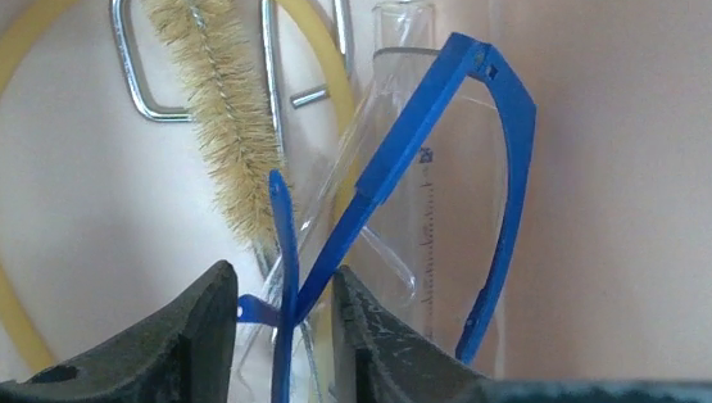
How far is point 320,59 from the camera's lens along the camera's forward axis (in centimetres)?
19.1

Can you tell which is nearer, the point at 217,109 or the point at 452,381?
the point at 452,381

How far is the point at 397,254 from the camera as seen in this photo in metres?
0.209

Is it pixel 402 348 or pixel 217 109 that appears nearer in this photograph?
pixel 402 348

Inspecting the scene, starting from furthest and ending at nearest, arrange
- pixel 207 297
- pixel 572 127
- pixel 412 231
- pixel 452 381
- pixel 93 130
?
pixel 412 231
pixel 93 130
pixel 572 127
pixel 207 297
pixel 452 381

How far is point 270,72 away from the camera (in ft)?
0.616

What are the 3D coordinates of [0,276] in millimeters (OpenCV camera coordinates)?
(-119, 25, 175)

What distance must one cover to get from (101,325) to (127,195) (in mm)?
48

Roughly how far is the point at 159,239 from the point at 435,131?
0.340ft

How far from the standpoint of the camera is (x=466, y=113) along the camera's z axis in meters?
0.188

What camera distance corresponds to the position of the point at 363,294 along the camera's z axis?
120 mm

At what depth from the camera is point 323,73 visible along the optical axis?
19.3 cm

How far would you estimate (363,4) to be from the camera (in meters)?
0.192

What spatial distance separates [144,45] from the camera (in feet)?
0.570

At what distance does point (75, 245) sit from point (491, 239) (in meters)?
0.141

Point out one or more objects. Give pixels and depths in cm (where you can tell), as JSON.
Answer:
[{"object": "wire tube brush", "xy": [213, 91]}, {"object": "clear glass tube", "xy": [431, 231]}, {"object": "metal scissors", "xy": [130, 53], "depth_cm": 17.3}, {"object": "blue-framed goggles", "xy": [411, 125]}]

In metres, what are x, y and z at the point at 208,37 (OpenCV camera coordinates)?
(-0.048, -0.053, 0.178)

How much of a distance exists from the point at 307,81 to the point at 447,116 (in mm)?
49
